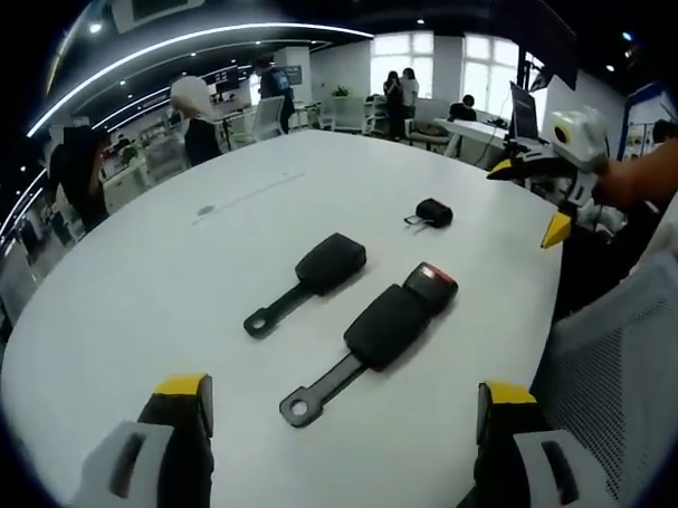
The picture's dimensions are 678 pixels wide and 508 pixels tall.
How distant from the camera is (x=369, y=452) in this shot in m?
0.12

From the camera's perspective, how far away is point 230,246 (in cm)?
30.1

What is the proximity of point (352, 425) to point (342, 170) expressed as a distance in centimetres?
46.7

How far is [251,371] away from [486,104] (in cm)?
400.5

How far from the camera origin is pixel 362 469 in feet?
0.37

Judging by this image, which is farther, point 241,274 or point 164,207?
point 164,207

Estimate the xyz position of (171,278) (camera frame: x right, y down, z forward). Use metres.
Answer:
(-0.222, 0.029, 0.255)

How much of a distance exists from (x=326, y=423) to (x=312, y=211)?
29.2 cm

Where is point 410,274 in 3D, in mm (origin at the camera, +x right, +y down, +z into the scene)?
(75, 21, 240)

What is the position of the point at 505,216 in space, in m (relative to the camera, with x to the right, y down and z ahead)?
(0.314, -0.077, 0.364)

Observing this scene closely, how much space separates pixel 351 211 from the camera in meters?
0.36

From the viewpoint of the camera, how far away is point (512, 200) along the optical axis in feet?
1.37

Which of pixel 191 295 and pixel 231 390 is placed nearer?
pixel 231 390

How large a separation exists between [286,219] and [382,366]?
0.820ft

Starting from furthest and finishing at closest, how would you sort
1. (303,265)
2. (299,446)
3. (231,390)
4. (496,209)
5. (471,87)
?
(471,87)
(496,209)
(303,265)
(231,390)
(299,446)

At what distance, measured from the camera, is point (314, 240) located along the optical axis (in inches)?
12.02

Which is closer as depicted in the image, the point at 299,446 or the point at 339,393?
the point at 299,446

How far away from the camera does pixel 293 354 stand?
7.26 inches

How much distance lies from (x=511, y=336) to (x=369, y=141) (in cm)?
69.7

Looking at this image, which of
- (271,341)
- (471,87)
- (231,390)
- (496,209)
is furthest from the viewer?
(471,87)

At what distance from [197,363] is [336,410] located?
5.19 inches

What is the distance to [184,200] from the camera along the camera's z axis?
43.9 cm

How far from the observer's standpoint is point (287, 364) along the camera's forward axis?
178mm
